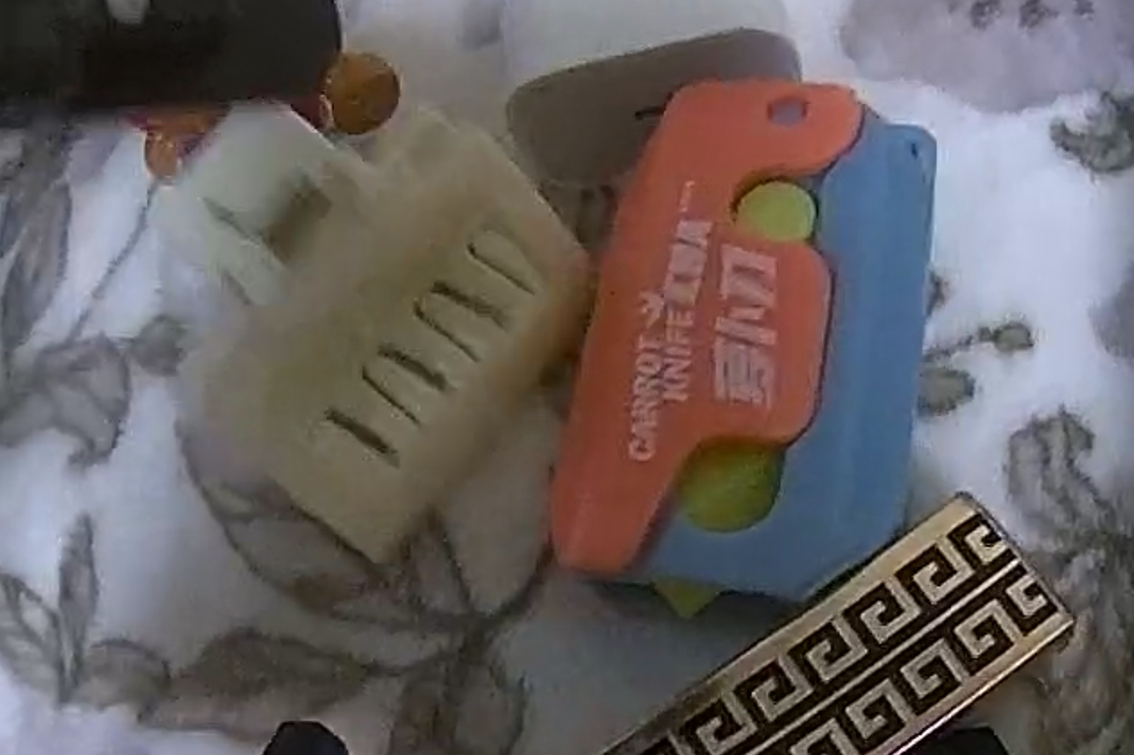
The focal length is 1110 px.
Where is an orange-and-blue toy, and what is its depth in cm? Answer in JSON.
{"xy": [741, 420], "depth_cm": 12.4}
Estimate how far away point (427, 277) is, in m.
0.13
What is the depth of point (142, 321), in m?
0.18
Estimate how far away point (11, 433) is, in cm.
17.9
